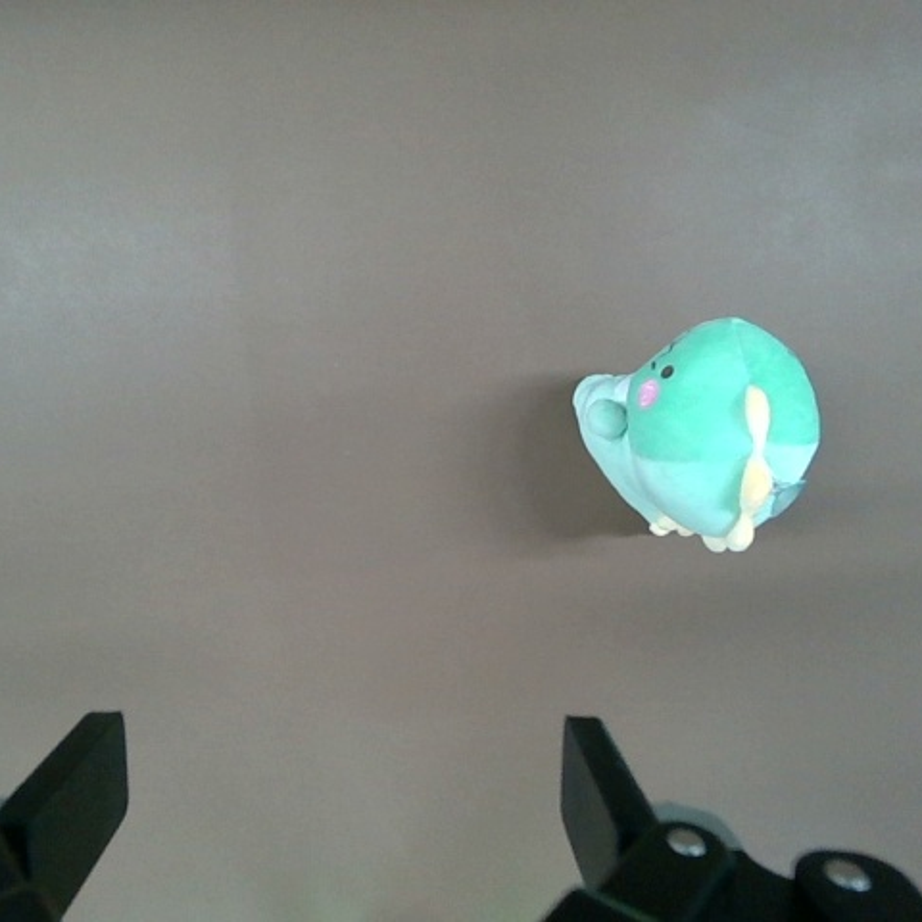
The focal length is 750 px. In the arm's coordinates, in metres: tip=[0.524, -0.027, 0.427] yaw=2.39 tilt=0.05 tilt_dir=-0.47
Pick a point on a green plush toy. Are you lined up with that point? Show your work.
Green plush toy: pixel (705, 436)
Where the gripper would land: (409, 468)
Offset right in the picture ~ 0.167 m
Offset up in the picture ~ 0.040 m
Picture right, in the arm's axes = (cos(yaw), sin(yaw)) = (cos(2.39), sin(2.39)) = (-0.731, 0.683)
Picture up, in the arm's axes = (-sin(yaw), cos(yaw)) = (-0.683, -0.731)
Move = offset right * picture right + offset up * picture up = 0.167 * (-0.731, 0.683) + 0.040 * (-0.683, -0.731) = (-0.149, 0.085) m
New position = tip + move = (0.524, -0.027) + (-0.149, 0.085) = (0.375, 0.058) m
Length of the move = sqrt((-0.149)**2 + 0.085**2) = 0.172 m
Lined up (within 0.02 m)? 0.172 >= 0.02, so no
